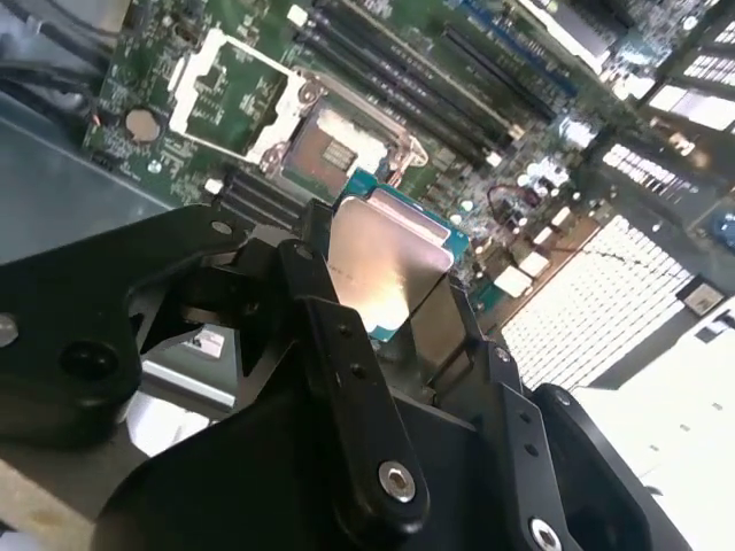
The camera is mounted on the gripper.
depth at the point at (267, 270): 10.7 cm.
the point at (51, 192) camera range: 28.5 cm.
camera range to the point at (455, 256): 14.8 cm.
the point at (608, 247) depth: 28.1 cm.
